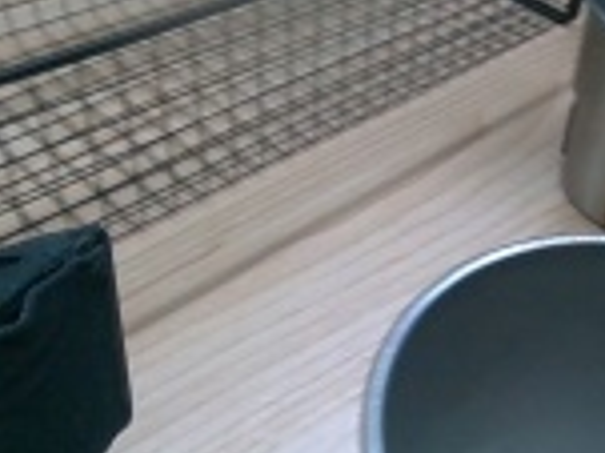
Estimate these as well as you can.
Between the spot at <506, 414> and the spot at <234, 414>, what's closest to the camera? Answer: The spot at <506, 414>
Along the viewing direction, how far away is the spot at <390, 314>? [centimeters] Answer: 29.4 cm
how far away is the spot at <538, 434> from the camera in this shot
[centimeters] Answer: 18.4 cm
depth of the spot at <130, 302>
[centimeters] Answer: 30.0 cm
How far into the scene is the spot at <178, 338>, counting from the camera? [centimeters] Answer: 28.8 cm
Guess how far the spot at <230, 294> is from the lens. [centimeters] Answer: 30.1 cm
